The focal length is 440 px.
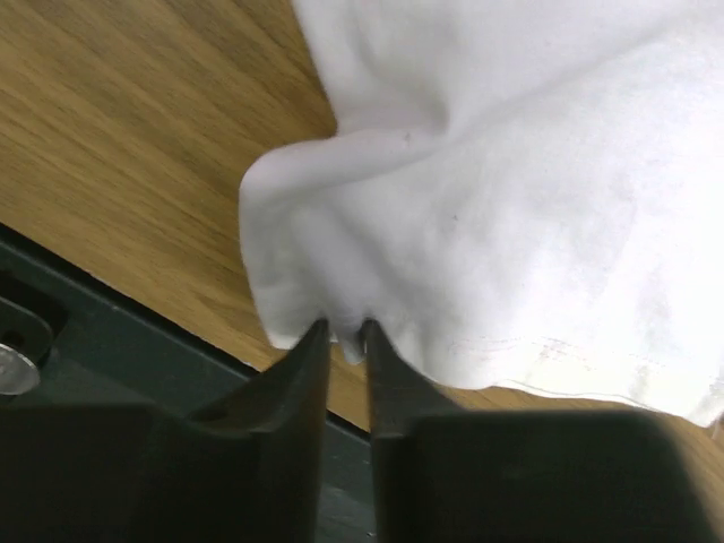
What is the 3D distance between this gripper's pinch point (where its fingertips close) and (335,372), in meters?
0.024

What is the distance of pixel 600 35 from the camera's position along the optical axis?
8.2 centimetres

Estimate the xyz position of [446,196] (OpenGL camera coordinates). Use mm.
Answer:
(21, 21, -115)

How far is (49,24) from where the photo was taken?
9.6cm

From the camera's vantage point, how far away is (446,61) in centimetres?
8.4

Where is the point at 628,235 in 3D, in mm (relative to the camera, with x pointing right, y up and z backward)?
(73, 11, -122)

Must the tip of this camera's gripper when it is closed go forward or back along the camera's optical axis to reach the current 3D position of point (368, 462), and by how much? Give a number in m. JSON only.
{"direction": "forward", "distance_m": 0.057}

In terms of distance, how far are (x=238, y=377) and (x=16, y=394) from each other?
0.092 m

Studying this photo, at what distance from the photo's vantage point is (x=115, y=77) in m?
0.102

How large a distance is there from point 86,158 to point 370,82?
0.078m

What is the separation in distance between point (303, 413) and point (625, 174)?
97mm

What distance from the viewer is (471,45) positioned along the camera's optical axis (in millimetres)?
81

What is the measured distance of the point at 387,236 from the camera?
0.401ft

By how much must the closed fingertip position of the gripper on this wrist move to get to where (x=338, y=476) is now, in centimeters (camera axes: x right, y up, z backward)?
(-0.6, -7.8, -6.4)

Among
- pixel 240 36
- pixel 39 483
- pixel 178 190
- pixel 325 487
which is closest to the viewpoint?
pixel 39 483

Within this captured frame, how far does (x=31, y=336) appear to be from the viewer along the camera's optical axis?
0.149 m

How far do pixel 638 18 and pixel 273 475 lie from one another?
0.102m

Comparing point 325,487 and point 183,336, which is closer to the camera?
point 183,336

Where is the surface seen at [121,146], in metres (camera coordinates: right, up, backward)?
(-0.062, 0.033, -0.113)

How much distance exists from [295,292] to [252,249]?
19 mm

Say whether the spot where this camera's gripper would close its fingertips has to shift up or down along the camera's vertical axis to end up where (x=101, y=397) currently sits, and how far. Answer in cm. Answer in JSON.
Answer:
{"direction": "down", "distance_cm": 3.0}

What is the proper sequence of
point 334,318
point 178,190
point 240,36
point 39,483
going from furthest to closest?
point 334,318 > point 178,190 > point 240,36 > point 39,483

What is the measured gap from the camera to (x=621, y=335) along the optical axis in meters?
0.145

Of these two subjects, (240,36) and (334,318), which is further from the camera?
(334,318)

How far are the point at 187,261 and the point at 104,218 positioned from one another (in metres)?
0.025

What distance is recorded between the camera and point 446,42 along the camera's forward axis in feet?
0.269

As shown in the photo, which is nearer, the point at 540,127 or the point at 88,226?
the point at 540,127
